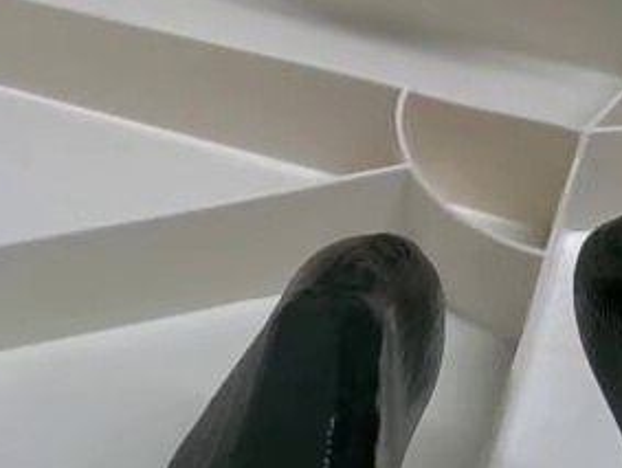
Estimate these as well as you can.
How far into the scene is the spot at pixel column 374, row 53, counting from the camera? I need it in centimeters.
20.4 cm
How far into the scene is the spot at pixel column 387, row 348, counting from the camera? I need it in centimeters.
7.5 cm
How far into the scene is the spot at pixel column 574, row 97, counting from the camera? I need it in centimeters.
18.8 cm
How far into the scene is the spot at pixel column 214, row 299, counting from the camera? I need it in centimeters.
17.1 cm
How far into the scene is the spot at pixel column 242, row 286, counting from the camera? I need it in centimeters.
16.9 cm
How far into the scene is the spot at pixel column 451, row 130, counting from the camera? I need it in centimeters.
17.8 cm
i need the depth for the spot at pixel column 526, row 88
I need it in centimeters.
19.4 cm
